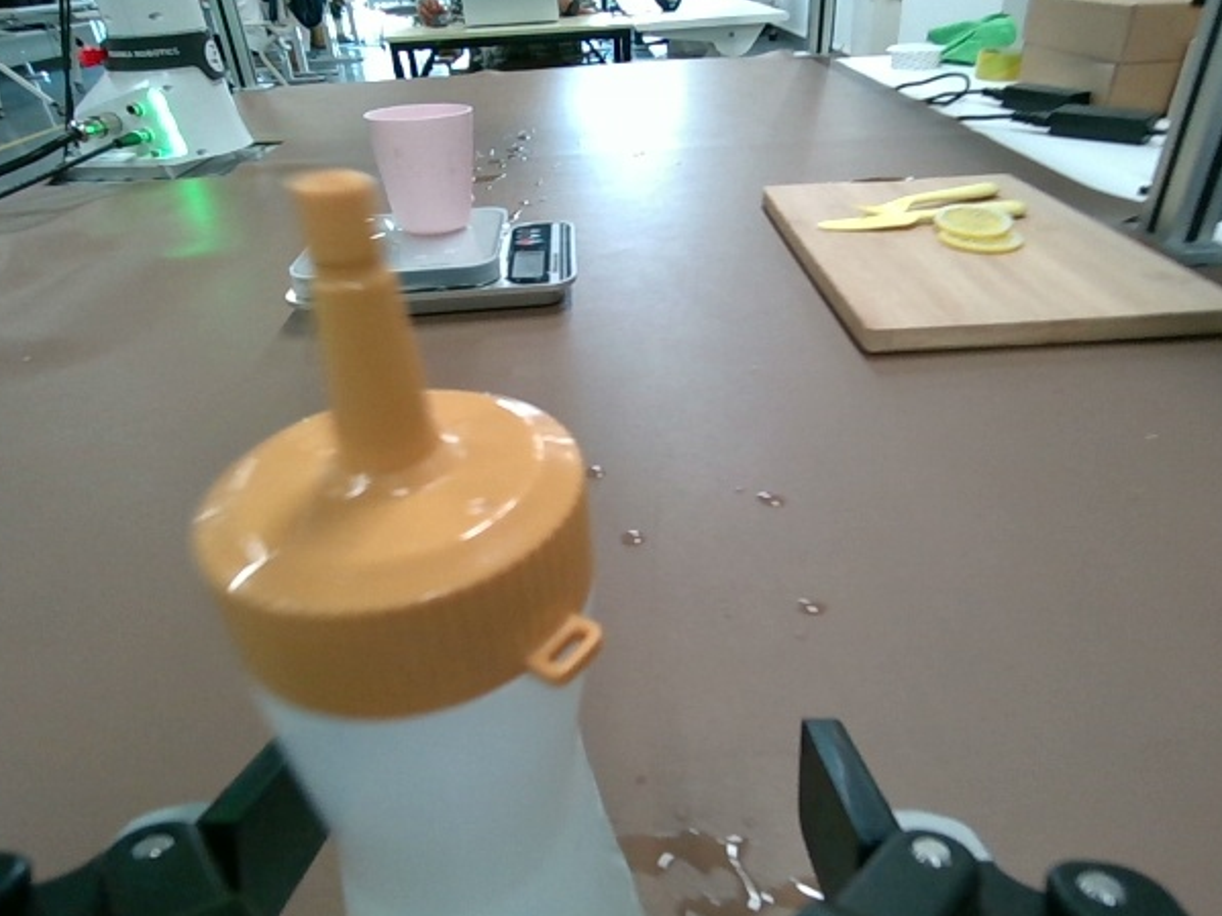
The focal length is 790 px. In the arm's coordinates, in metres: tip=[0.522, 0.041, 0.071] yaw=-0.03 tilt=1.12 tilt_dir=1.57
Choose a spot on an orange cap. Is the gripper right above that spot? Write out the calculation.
Orange cap: pixel (394, 557)
Where the gripper would land: (592, 841)
Gap right in the picture ~ -0.008 m
Gap up in the picture ~ -0.043 m (as if seen from straight overhead; perspective puts the point's pixel above the landing spot)
Picture right, in the arm's axes = (cos(yaw), sin(yaw)) = (cos(-0.03), sin(-0.03)) = (1.000, -0.030)
Picture up, in the arm's axes = (-sin(yaw), cos(yaw)) = (0.030, 1.000)
Move = gap right * picture right + gap up * picture up = -0.008 * (1.000, -0.030) + (-0.043) * (0.030, 1.000) = (-0.009, -0.043) m
Goal = tip + move = (0.522, 0.041) + (-0.009, -0.043) = (0.513, -0.002) m
Length of the move = sqrt((-0.009)**2 + (-0.043)**2) = 0.044 m
Lined up (within 0.02 m)? 0.044 >= 0.02, so no
